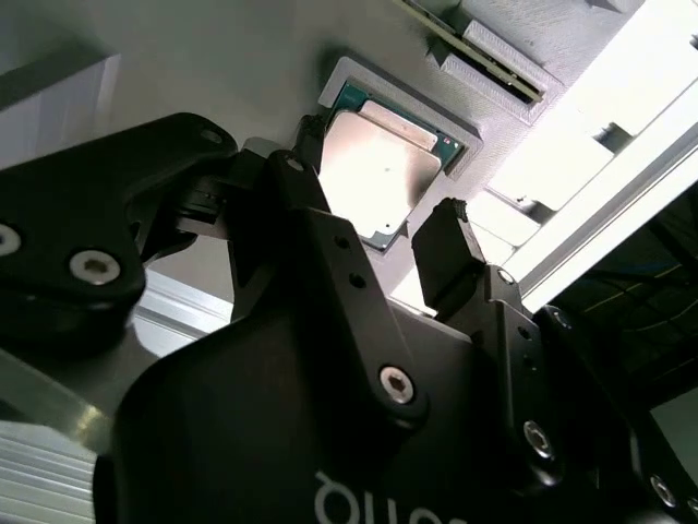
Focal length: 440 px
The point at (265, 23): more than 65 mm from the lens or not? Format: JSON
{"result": true}
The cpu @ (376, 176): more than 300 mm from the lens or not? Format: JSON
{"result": false}
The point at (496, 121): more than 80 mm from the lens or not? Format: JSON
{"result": true}
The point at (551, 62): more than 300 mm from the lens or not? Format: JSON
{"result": false}
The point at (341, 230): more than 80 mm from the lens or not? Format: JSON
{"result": true}
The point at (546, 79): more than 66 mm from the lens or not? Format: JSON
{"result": true}
